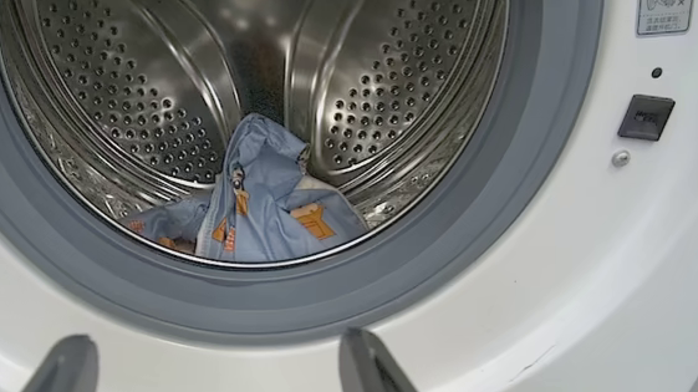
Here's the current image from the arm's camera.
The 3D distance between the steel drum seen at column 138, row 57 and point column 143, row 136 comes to seventy-six millimetres.
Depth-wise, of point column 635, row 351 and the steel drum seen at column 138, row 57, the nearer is point column 635, row 351.
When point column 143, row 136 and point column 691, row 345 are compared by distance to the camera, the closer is point column 691, row 345.
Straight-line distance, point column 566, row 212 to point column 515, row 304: sixty millimetres.
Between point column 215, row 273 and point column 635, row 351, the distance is two hundred forty-five millimetres.
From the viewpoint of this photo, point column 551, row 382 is three hundred seventy millimetres away.
